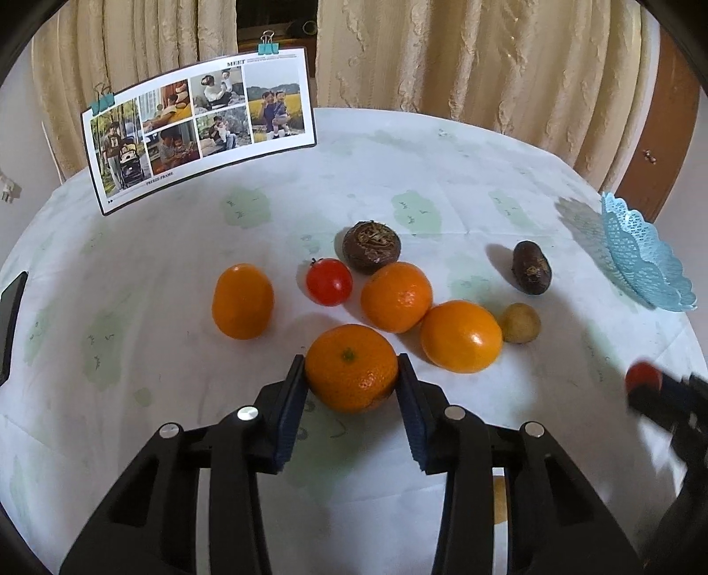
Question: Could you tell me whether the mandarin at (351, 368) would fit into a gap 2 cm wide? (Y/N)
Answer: N

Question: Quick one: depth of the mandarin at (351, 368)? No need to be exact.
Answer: 10 cm

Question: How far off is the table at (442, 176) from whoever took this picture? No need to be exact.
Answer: 28 cm

